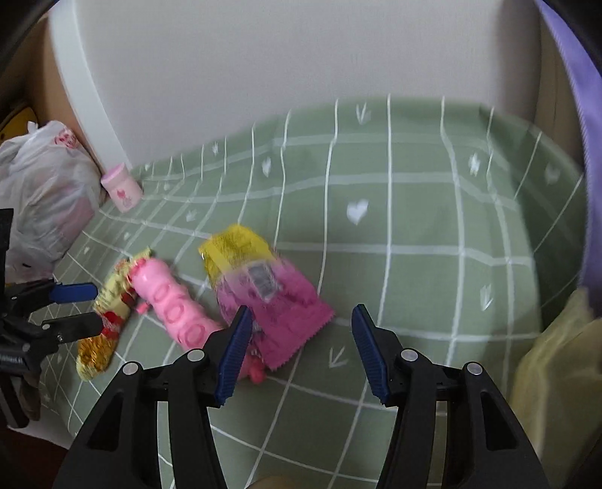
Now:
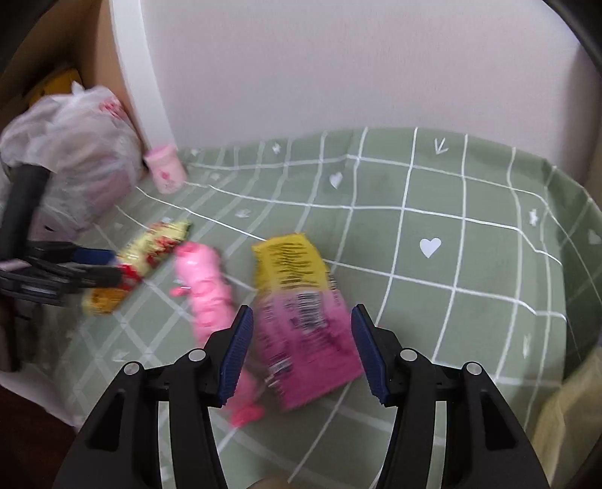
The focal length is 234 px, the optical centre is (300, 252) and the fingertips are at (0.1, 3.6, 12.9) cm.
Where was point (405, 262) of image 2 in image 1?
[336, 233]
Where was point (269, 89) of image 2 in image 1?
[200, 93]
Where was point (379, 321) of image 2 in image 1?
[319, 294]
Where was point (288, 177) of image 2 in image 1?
[227, 173]
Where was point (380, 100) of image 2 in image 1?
[301, 80]
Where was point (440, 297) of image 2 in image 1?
[375, 262]
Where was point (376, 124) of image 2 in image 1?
[299, 104]
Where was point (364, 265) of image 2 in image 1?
[299, 242]
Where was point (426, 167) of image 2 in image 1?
[351, 133]
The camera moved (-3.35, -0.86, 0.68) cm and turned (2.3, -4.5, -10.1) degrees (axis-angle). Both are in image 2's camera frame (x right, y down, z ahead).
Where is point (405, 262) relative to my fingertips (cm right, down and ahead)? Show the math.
Match in image 1: (336, 233)
Lens distortion: too large to triangulate
Estimated depth ≈ 14.6 cm
Right of the camera ≈ 7.1 cm
Down from the camera ≈ 0.7 cm
From the fingertips = (right, down, depth) − fingertips = (7.1, 0.7, 14.6) − (0.1, 3.6, 12.9) = (7.0, -2.9, 1.7) cm
Would closing now pinch that exact spot? no
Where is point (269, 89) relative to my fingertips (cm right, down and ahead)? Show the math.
Match in image 1: (200, 93)
Lens distortion: too large to triangulate
Estimated depth ≈ 22.5 cm
Right of the camera ≈ -3.7 cm
Down from the camera ≈ -19.4 cm
From the fingertips = (right, down, depth) − fingertips = (-3.7, -19.4, 22.5) − (0.1, 3.6, 12.9) = (-3.8, -23.0, 9.6) cm
Would closing now pinch that exact spot? no
